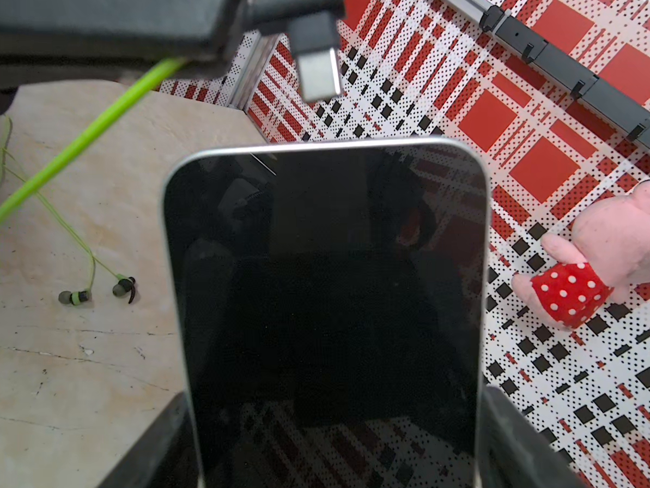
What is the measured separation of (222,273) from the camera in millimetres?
81

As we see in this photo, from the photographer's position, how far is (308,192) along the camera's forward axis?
78 millimetres

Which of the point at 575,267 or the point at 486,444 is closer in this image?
the point at 486,444

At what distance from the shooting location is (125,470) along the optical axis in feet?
0.238

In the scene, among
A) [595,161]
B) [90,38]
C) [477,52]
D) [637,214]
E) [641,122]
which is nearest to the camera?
[90,38]

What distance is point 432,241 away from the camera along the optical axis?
8.0cm

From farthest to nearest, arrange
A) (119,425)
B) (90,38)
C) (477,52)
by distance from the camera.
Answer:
(477,52) > (119,425) > (90,38)

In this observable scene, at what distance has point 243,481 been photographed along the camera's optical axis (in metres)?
0.093

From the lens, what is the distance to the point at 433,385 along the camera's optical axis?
0.089 meters

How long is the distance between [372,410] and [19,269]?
428 mm

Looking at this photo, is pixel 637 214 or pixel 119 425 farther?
pixel 637 214

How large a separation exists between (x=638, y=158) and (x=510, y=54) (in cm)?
22.8

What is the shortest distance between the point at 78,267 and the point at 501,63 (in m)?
0.643

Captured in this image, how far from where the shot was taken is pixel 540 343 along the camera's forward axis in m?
0.576

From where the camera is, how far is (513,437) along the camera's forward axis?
0.078 m

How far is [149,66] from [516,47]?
583 millimetres

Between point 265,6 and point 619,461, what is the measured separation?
69.7cm

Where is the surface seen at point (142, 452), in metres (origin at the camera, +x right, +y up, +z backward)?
(-0.036, -0.038, -0.076)

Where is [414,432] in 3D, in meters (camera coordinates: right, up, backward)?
(0.022, -0.042, -0.091)

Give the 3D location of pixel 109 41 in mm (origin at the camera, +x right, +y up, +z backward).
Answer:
(-36, 32, -60)

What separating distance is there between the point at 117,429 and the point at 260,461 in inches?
12.38

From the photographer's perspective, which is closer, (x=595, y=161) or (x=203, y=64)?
(x=203, y=64)

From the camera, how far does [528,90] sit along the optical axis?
54.0cm
